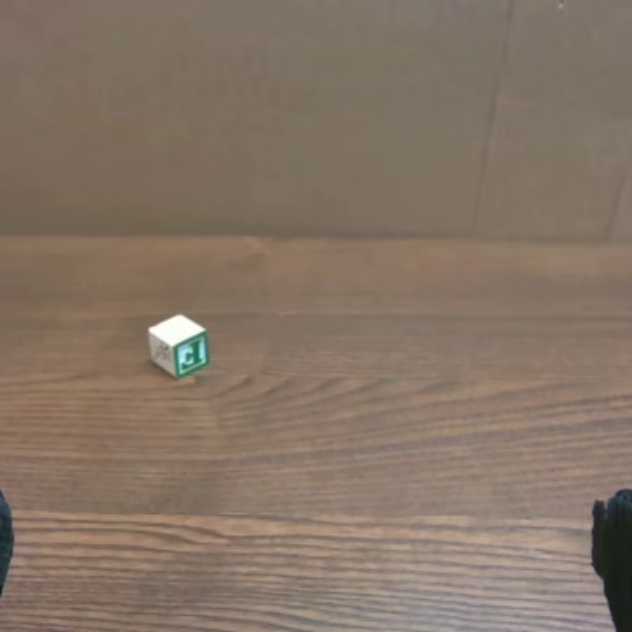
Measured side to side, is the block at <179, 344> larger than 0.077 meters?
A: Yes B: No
B

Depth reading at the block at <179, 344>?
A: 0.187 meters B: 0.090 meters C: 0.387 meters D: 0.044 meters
C

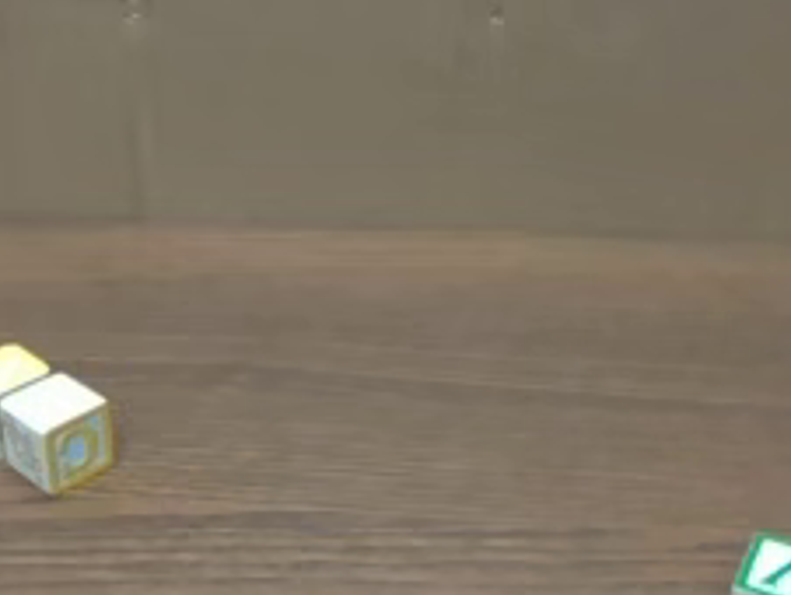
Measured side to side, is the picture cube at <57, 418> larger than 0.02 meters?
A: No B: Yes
B

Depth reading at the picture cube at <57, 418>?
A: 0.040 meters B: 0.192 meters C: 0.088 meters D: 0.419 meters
D

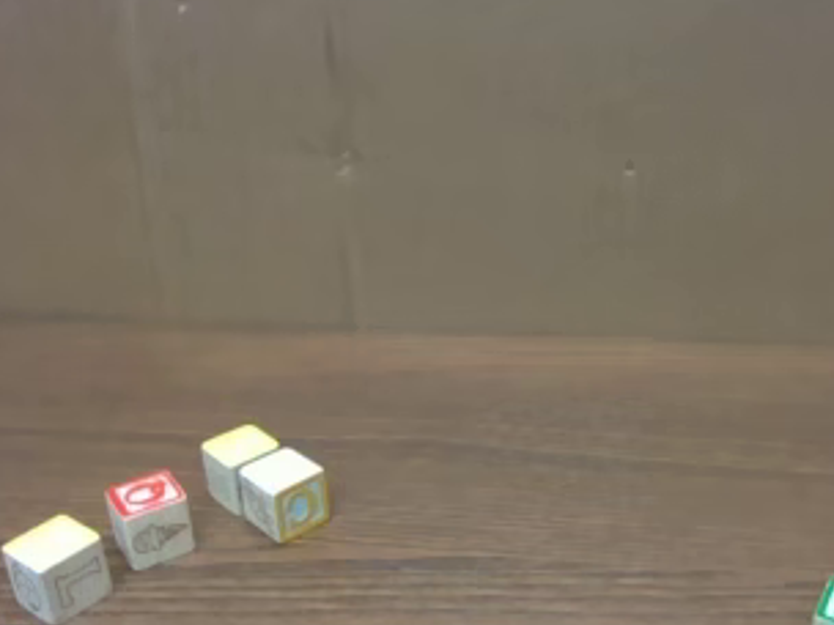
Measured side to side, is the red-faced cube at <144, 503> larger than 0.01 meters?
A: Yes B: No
A

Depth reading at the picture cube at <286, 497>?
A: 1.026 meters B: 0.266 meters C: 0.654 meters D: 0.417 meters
D

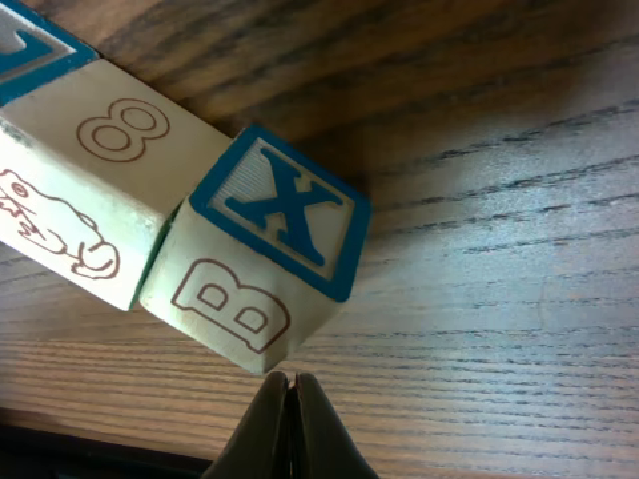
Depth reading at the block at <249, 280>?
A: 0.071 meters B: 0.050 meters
A

